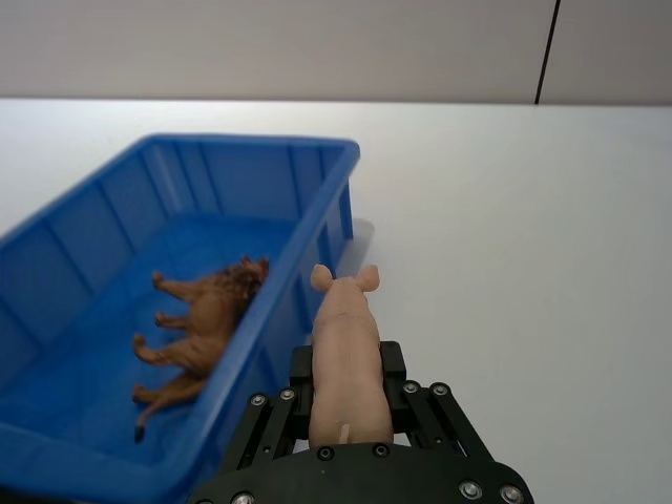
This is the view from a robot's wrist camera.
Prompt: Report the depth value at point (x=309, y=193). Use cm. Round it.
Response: 32

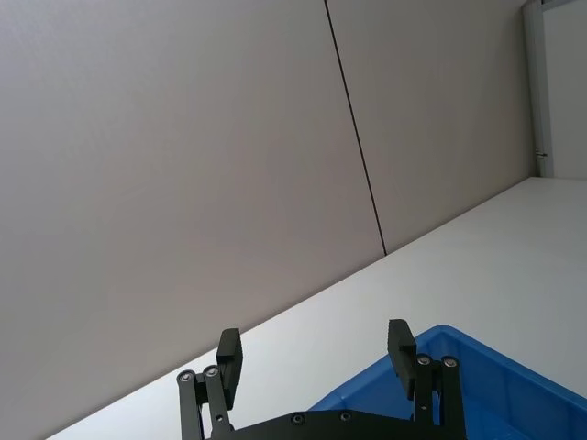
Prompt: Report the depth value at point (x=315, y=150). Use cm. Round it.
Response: 57

